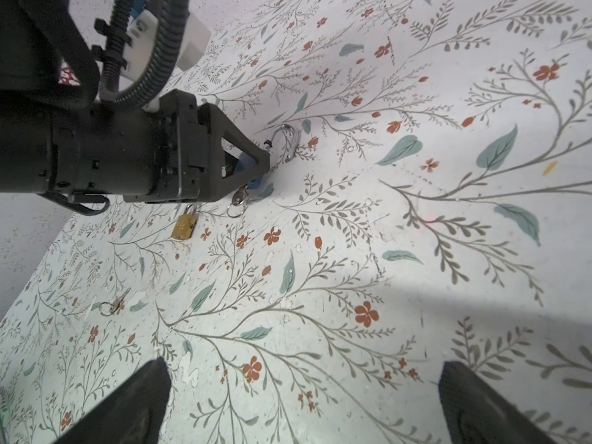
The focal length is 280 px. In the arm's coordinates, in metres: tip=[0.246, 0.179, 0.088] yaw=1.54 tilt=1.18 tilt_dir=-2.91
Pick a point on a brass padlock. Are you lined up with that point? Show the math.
Brass padlock: pixel (183, 228)
Going straight down, the gripper lands at: (382, 398)
Offset right in the picture ≈ -0.191 m
Offset up in the picture ≈ 0.156 m
Picture right, in the arm's axes = (cos(yaw), sin(yaw)) = (cos(1.54), sin(1.54)) = (0.031, 1.000)
Picture up, in the arm's axes = (-sin(yaw), cos(yaw)) = (-1.000, 0.031)
Move = offset right × picture right + offset up × picture up = -0.191 × (0.031, 1.000) + 0.156 × (-1.000, 0.031) = (-0.162, -0.186) m
Goal = tip + move = (0.246, 0.179) + (-0.162, -0.186) = (0.084, -0.007) m
Distance to move = √((-0.162)² + (-0.186)²) = 0.247 m
Lined up (within 0.02 m)? 0.247 ≥ 0.02, so no
